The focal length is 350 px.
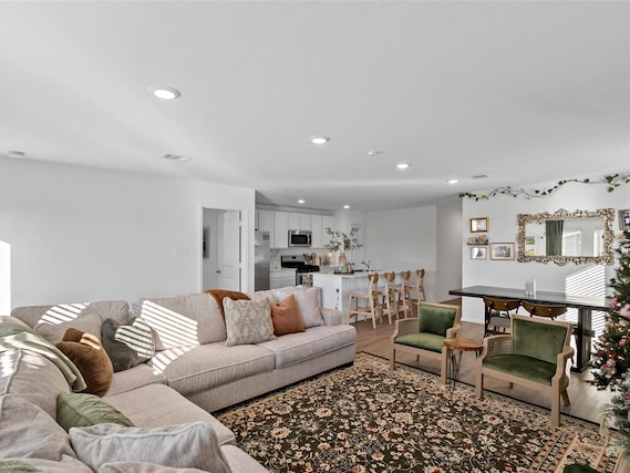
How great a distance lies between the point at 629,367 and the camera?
289 centimetres

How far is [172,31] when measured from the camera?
1533 millimetres

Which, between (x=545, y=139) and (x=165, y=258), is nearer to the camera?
(x=545, y=139)

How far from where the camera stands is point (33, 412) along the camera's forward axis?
47.5 inches

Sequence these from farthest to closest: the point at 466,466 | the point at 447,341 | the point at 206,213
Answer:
the point at 206,213 > the point at 447,341 > the point at 466,466

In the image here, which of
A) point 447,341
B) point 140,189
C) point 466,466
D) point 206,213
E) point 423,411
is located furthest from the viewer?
point 206,213

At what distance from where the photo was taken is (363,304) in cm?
668

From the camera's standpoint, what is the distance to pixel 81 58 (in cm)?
174

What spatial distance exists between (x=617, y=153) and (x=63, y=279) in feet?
20.3

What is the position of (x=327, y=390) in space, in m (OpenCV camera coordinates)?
(0.11, 1.44, 3.28)

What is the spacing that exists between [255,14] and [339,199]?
19.0 feet

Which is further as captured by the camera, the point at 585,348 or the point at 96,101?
the point at 585,348

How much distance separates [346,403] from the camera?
3.02m

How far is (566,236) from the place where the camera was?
5.25 m

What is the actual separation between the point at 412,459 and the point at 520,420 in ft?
3.61

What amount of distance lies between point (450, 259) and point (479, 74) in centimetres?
725

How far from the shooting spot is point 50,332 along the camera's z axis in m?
2.45

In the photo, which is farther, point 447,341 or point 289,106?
point 447,341

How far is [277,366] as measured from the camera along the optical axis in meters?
3.18

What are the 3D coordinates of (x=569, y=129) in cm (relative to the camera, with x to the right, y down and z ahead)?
(203, -86, 283)

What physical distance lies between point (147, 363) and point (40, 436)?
5.83 ft

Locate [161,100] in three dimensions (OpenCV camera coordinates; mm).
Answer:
(-998, -881, 2254)

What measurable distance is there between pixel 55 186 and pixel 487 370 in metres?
4.97
